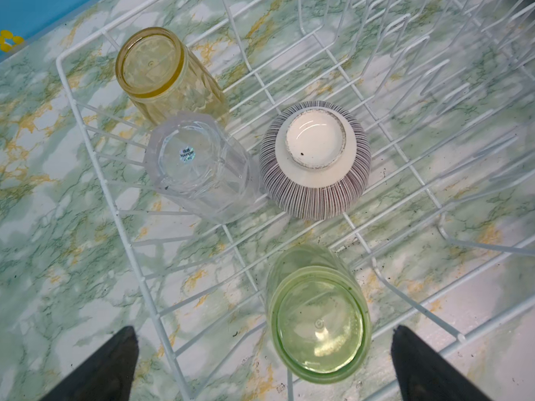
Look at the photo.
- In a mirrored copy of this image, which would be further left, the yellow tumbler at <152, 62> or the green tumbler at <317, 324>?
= the green tumbler
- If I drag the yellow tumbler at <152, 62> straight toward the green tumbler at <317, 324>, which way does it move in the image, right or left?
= right
